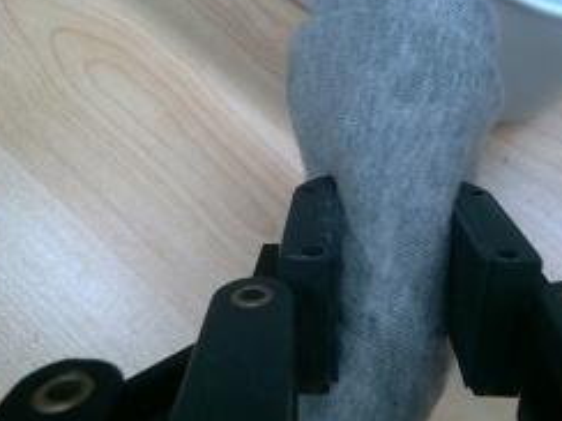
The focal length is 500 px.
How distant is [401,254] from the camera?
0.083 m

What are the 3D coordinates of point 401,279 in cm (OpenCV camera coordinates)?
(2.0, 1.2, 8.2)

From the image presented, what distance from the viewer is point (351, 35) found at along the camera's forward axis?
87mm

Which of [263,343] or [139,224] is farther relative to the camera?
[139,224]

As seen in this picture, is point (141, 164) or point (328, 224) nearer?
point (328, 224)

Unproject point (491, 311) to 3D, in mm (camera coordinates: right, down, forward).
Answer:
(31, 15, 71)

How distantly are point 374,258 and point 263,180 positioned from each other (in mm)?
111

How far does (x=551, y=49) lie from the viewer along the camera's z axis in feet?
0.396

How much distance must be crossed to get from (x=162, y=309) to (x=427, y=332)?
12.4 centimetres

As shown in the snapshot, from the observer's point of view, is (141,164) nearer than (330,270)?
No

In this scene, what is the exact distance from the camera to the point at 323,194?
0.092 metres

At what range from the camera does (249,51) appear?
0.668 ft

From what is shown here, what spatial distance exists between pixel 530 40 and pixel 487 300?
3.27 inches

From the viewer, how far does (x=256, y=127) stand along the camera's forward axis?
196 millimetres

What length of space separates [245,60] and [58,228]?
9.5cm

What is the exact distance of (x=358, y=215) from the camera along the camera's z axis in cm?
8.7

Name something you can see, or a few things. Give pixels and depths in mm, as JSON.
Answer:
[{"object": "rolled grey sock", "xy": [390, 157], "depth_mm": 84}]

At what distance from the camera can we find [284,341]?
61 millimetres
